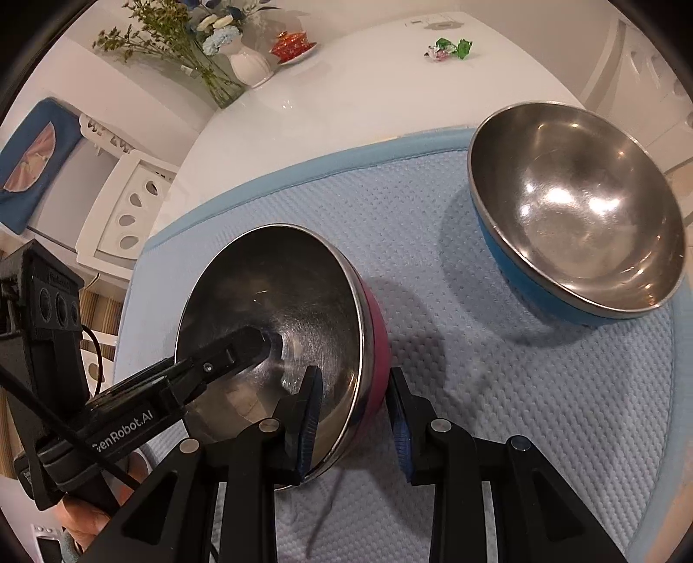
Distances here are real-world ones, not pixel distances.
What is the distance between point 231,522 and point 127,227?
2.378 feet

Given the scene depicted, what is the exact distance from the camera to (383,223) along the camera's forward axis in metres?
0.180

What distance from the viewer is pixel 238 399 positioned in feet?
0.504

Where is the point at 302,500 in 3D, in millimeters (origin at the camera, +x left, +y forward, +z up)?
(33, 150, -137)

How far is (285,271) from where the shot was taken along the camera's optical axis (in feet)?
0.489

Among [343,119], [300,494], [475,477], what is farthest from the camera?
[343,119]

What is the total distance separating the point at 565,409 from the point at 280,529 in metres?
0.213

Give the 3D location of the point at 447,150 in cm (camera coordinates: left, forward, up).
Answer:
(-7.8, 17.5, 12.3)

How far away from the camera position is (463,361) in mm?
135

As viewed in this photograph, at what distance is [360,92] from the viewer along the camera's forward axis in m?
0.270

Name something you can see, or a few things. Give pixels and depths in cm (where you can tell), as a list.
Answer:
- red-sided stainless steel bowl [277,303]: 16.0 cm
- upright blue-sided stainless steel bowl [576,212]

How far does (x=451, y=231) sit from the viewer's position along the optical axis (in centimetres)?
15.7

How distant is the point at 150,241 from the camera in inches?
15.68

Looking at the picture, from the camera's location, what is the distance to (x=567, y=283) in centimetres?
11.5

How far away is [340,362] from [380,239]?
0.087 meters

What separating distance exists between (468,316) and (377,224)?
9.0 cm

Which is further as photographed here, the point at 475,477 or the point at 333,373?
the point at 333,373

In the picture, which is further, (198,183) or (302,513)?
(198,183)
